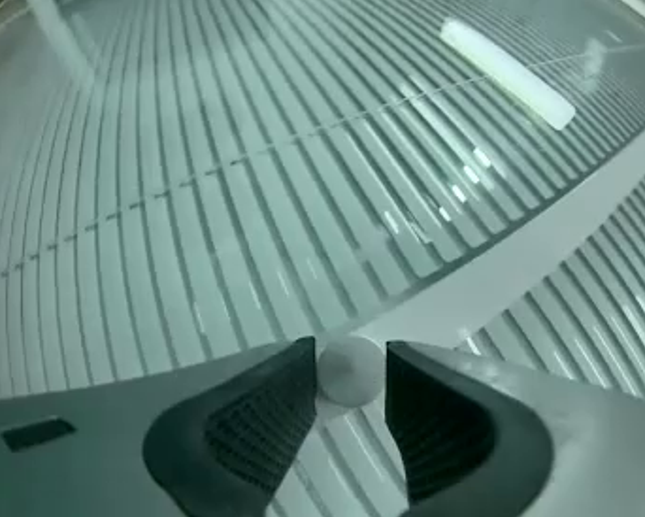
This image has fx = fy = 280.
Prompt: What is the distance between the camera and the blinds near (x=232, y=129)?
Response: ~24 centimeters.

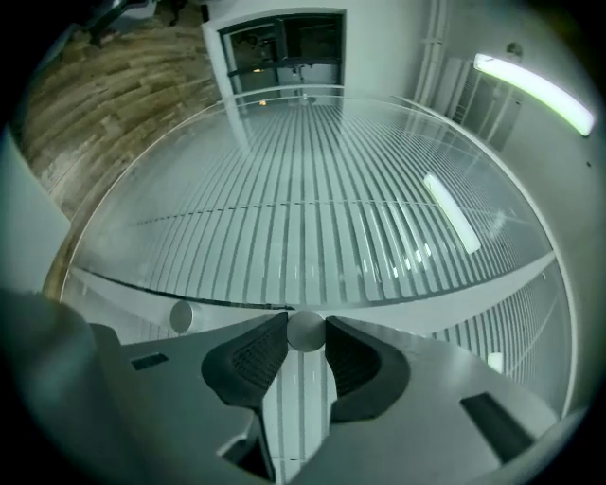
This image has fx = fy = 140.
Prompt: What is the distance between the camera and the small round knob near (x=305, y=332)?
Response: ~10 centimeters.

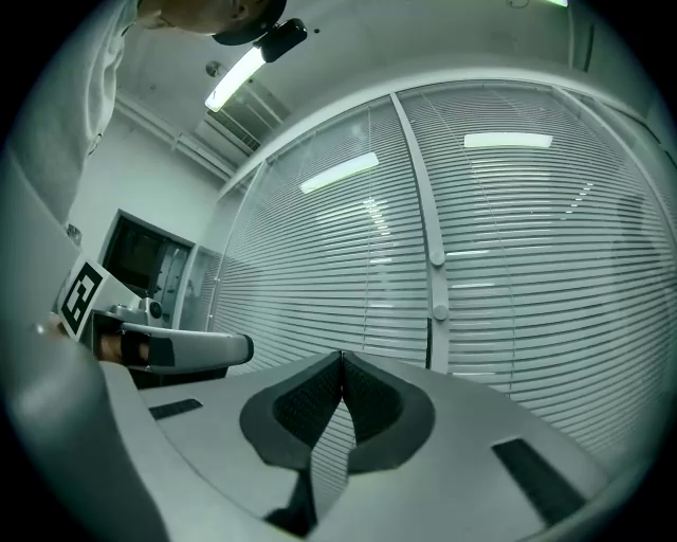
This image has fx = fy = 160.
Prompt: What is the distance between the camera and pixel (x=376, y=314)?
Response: ~38 centimeters.

